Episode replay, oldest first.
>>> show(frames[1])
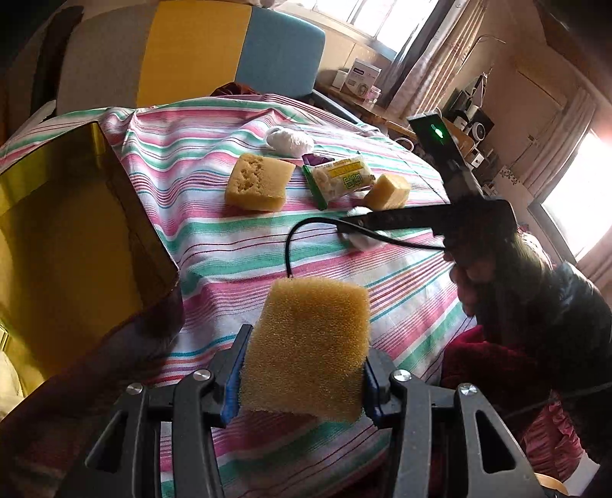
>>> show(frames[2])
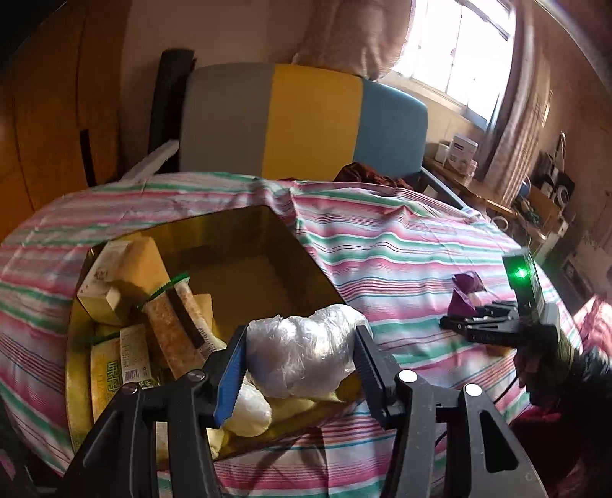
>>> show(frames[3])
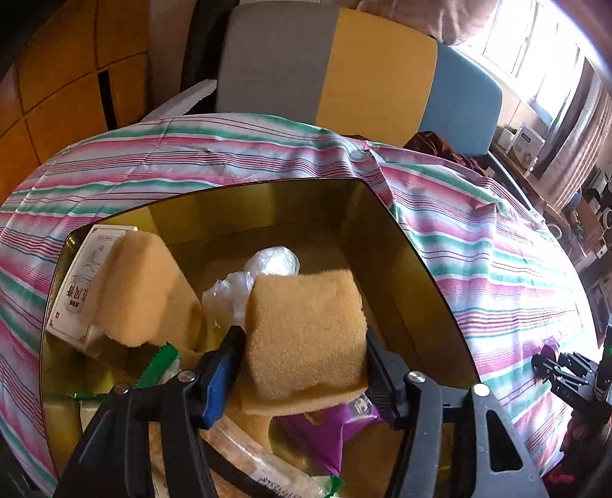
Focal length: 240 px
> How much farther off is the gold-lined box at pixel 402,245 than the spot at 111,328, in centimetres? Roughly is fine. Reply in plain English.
How much farther the gold-lined box at pixel 402,245 is than the spot at 111,328 from the camera: 9 cm.
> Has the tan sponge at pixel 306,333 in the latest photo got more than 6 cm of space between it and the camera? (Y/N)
Y
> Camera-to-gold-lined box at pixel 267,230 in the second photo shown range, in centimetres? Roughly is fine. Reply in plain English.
The estimated depth of the gold-lined box at pixel 267,230 in the second photo shown from the camera is 34 cm.
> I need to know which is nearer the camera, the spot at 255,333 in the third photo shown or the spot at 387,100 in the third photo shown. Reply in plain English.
In the depth comparison of the spot at 255,333 in the third photo shown and the spot at 387,100 in the third photo shown, the closer one is the spot at 255,333 in the third photo shown.
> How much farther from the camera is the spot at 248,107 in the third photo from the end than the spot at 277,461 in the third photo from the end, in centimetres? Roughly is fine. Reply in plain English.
The spot at 248,107 in the third photo from the end is more remote from the camera than the spot at 277,461 in the third photo from the end by 25 cm.
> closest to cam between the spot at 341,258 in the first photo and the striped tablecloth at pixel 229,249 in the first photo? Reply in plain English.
Of the spot at 341,258 in the first photo and the striped tablecloth at pixel 229,249 in the first photo, the lower depth value goes to the striped tablecloth at pixel 229,249 in the first photo.
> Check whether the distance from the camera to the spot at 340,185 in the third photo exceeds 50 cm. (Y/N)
N
